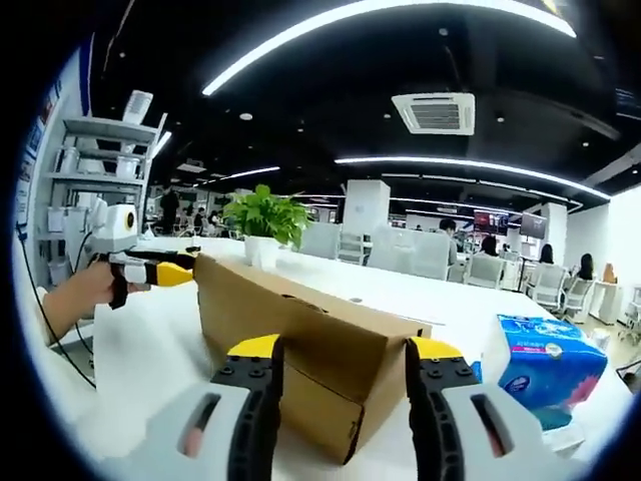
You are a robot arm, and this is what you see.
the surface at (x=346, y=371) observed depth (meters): 0.10
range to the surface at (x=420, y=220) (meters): 5.23
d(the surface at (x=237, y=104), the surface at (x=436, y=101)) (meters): 2.74
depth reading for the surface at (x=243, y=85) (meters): 2.01
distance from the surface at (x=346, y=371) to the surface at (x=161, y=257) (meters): 0.30
